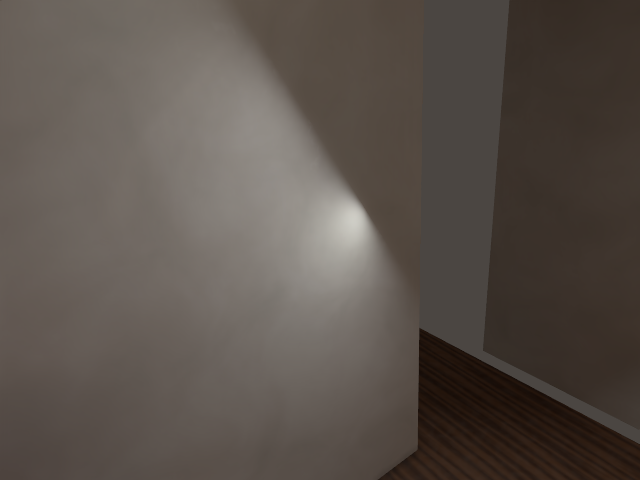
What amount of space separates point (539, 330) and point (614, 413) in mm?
564

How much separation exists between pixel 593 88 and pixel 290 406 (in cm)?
202.6

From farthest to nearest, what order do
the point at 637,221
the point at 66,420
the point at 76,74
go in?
the point at 637,221 → the point at 66,420 → the point at 76,74

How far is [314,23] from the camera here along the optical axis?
4.392 ft

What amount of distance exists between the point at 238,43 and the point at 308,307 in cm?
91.1

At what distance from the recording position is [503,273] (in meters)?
2.783

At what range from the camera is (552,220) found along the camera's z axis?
243.4cm

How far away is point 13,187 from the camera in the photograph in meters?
0.994

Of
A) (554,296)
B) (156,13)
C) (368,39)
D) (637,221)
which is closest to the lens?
(156,13)

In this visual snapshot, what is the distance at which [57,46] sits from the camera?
977mm

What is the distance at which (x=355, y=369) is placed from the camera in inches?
73.26

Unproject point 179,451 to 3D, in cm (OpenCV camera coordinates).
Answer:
(-46.3, 69.7, 143.8)

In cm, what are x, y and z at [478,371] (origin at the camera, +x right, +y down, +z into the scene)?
(104.9, 87.0, 288.7)

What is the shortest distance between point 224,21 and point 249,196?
1.607ft

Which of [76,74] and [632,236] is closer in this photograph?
[76,74]

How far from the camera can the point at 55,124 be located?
101.1 centimetres

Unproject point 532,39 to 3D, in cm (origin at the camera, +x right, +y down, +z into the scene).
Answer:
(110.5, -104.2, 226.8)

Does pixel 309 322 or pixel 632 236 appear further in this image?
pixel 632 236

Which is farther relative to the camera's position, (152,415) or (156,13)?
(152,415)

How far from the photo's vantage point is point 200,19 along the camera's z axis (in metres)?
1.141

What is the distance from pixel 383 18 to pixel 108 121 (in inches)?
37.96

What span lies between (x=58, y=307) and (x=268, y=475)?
1067mm

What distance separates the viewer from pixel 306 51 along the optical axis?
1.346m
